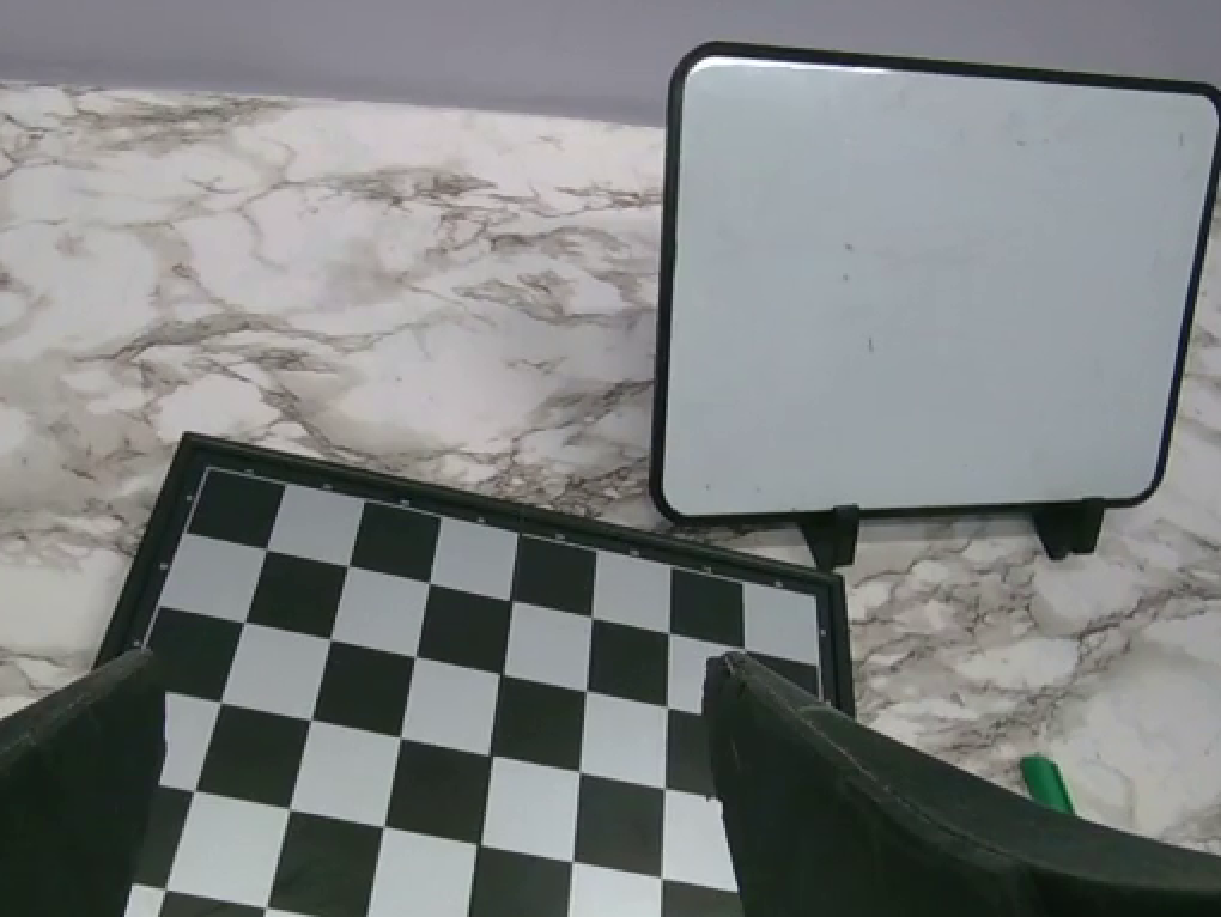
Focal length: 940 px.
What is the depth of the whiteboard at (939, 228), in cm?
43.5
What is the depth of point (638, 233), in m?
0.58
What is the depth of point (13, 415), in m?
0.44
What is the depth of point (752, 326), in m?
0.43
